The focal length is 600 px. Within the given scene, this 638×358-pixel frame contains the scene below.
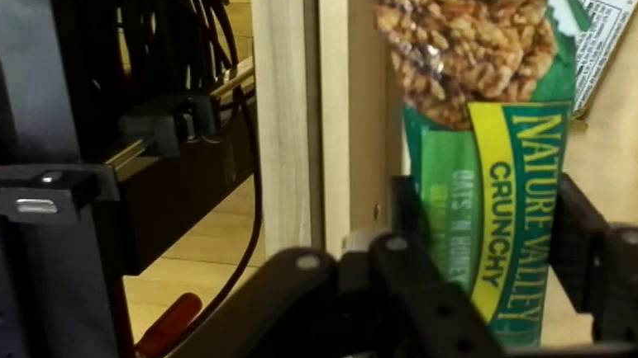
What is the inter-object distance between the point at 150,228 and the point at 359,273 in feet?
1.322

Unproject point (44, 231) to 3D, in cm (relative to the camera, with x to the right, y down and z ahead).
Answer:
(-13.8, 2.6, 32.0)

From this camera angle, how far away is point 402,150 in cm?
34.3

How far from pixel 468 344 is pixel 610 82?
255 millimetres

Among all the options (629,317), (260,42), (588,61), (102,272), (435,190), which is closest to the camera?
(629,317)

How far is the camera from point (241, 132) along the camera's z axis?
675 millimetres

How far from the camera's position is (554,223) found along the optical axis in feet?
0.482

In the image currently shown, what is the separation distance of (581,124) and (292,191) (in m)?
0.164

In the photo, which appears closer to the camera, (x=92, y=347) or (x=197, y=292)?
(x=92, y=347)

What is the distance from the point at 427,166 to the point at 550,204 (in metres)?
0.032

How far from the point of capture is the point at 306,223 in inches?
9.83

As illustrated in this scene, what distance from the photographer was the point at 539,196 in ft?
0.462

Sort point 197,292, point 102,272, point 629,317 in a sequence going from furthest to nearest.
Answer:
point 197,292, point 102,272, point 629,317

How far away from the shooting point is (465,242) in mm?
146

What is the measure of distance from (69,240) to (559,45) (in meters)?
0.266

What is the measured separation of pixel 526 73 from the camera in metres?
0.132

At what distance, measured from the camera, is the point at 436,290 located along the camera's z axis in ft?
0.333

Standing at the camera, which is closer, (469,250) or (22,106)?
(469,250)

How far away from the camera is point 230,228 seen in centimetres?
124.4

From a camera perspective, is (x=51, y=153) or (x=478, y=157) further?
(x=51, y=153)

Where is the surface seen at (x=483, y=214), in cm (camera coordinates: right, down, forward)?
(4.0, 0.9, 14.3)

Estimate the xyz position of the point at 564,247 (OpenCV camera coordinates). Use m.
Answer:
(0.059, 0.017, 0.142)

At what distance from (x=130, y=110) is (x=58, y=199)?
0.089 m
